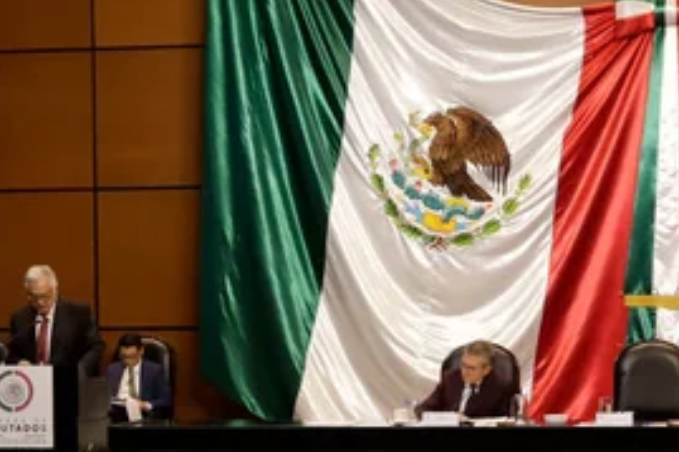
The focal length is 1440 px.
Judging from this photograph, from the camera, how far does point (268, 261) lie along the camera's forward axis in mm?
7617

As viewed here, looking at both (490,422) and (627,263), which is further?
(627,263)

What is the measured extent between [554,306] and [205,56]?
2.31m

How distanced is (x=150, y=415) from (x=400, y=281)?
148cm

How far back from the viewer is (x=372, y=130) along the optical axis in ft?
25.2

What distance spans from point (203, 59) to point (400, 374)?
2092mm

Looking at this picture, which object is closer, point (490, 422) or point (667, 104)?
point (490, 422)

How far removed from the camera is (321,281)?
24.9ft

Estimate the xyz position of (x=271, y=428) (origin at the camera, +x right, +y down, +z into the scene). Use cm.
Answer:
(-24, 72, 508)

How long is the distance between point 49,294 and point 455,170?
2204mm

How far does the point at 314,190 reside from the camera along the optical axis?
7.64 m

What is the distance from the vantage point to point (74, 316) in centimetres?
702

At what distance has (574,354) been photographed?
7.27 metres

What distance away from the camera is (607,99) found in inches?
292

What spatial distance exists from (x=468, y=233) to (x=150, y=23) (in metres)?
2.23

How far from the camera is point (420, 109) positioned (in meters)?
7.65

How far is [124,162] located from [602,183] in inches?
108

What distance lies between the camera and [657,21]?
7.42m

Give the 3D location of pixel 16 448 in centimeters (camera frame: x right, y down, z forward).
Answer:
(-127, 87, 569)

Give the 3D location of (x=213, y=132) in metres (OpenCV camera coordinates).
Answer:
(-0.67, -0.50, 7.78)

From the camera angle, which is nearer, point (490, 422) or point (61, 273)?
point (490, 422)
